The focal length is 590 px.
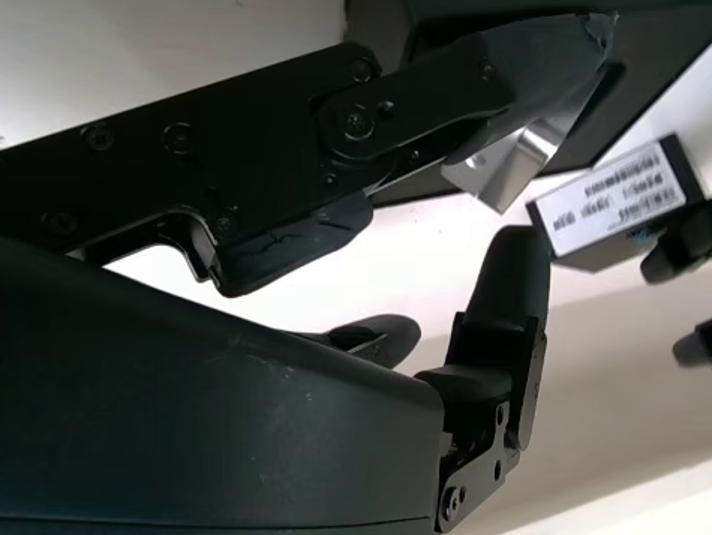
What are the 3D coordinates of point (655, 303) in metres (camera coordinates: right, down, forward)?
(0.505, 0.061, 0.957)

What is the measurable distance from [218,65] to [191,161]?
104 millimetres

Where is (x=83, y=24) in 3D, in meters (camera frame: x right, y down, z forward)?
(-0.067, -0.060, 0.146)

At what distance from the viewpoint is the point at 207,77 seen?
0.574ft

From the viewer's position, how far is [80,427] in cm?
5.5

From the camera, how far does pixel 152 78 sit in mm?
169

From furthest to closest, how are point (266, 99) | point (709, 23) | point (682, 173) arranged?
point (682, 173) → point (709, 23) → point (266, 99)

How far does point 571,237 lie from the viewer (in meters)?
0.330

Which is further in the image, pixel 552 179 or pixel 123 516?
pixel 552 179

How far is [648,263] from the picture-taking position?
0.355 m

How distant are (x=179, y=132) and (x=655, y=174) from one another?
291 mm

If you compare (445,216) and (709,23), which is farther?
(445,216)

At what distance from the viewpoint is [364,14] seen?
0.143m

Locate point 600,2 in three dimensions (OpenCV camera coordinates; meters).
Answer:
(0.053, -0.057, 0.121)

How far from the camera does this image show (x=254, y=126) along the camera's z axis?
8.3cm

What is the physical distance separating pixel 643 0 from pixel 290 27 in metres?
0.092

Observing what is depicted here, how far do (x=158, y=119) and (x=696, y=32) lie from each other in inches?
5.14

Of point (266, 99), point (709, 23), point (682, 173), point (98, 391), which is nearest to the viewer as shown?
point (98, 391)

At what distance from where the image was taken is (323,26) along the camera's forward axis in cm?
16.6

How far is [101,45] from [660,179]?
0.272 meters

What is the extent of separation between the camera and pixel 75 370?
0.180ft

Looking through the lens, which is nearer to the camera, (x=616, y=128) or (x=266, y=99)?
(x=266, y=99)

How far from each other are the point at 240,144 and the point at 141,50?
0.096 meters
